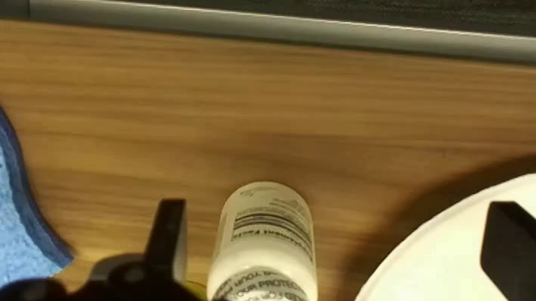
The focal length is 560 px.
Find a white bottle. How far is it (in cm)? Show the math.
Position in the image: (268, 230)
Edges: (213, 254), (316, 269)
Apparent size = √((316 - 213)² + (269 - 254)²) = 104 px
Actual size ≈ 4.1 cm
Distance from the camera = focal length · actual size / apparent size = 560 · 4.1 / 104 = 22.1 cm
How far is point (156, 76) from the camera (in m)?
0.260
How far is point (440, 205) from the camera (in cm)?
27.3
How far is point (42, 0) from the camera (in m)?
1.150
